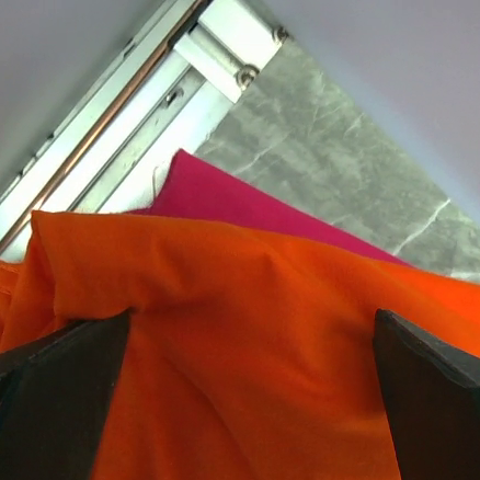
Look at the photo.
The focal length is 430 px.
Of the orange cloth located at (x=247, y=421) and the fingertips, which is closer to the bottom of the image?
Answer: The orange cloth located at (x=247, y=421)
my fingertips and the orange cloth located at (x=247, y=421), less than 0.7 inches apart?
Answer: No
